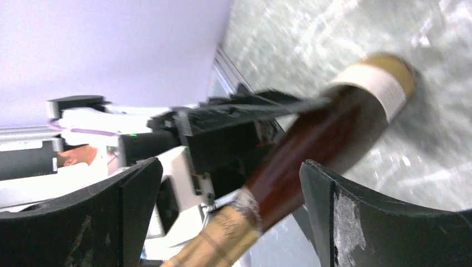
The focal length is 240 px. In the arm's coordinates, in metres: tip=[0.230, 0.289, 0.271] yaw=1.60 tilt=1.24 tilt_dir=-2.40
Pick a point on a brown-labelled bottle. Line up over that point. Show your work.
Brown-labelled bottle: pixel (333, 133)
Spot straight below the gripper: (336, 152)
Gap right in the image ≈ -0.004 m
Gap up in the image ≈ 0.014 m
Image right, in the arm's axes = (cos(yaw), sin(yaw)) = (cos(1.60), sin(1.60)) = (-0.029, 1.000)
Image up, in the arm's axes = (-sin(yaw), cos(yaw)) = (-1.000, -0.029)
Move = gap right × image right + gap up × image up = -0.004 × (-0.029, 1.000) + 0.014 × (-1.000, -0.029) = (-0.014, -0.004) m
Goal = tip + move = (0.230, 0.289) + (-0.014, -0.004) = (0.216, 0.285) m
Distance to move = √((-0.014)² + (-0.004)²) = 0.015 m
Lined up before moving (within 0.02 m)? 0.015 < 0.02, so yes
